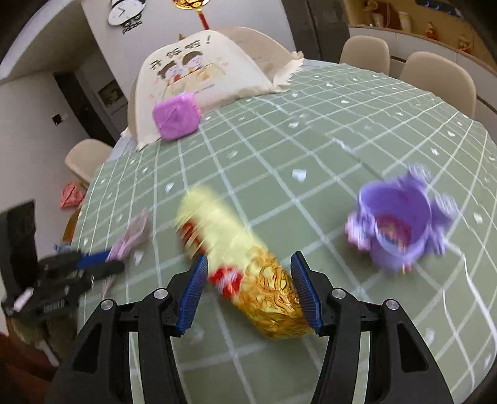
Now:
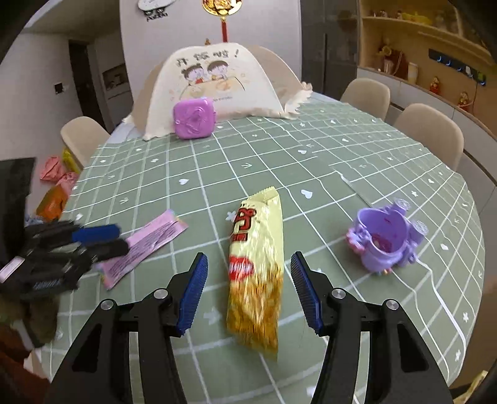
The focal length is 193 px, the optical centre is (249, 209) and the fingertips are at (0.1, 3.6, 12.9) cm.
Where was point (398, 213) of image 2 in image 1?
[416, 187]
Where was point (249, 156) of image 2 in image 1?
[235, 142]
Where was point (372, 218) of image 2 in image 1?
[380, 197]
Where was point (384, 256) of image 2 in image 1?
[396, 251]
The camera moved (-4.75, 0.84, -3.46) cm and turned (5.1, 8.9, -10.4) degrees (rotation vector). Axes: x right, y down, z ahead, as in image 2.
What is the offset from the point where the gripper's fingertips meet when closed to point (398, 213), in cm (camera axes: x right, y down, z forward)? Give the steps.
In image 1: (416, 187)
Lens distortion: too large to triangulate
Depth by eye ~ 14.5 cm
Right of the camera ~ 14.5 cm
Down from the camera ~ 0.4 cm
From the fingertips = (right, down, depth) - fingertips = (14.5, 0.4, 14.5) - (0.1, 3.6, 12.9) = (14.4, -3.2, 1.6) cm
Would closing now pinch that exact spot? no
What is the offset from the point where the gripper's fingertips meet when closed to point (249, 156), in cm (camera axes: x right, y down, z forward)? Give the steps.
In image 1: (235, 142)
Lens distortion: small
With the camera's turn undone = (235, 142) rotated by (-5.1, -8.9, 10.4) degrees = (216, 156)
Shift in x = 216 - 249 = -33 px
Pixels from centre = 216 - 249 = -33 px
Depth = (focal length * move right - pixels from centre * move ahead) / shift = (193 * (-4.75) - (-33) * (-3.46)) / (-33) = (-916.75 - 114.18) / (-33) = -1030.93 / (-33) = 31.2 cm
Right of the camera ~ 0.0 cm
Down from the camera ~ -8.8 cm
From the fingertips = (right, down, depth) - fingertips = (0.0, -8.8, 31.2) - (0.1, 3.6, 12.9) = (-0.1, -12.4, 18.3) cm
Would closing now pinch that exact spot? no
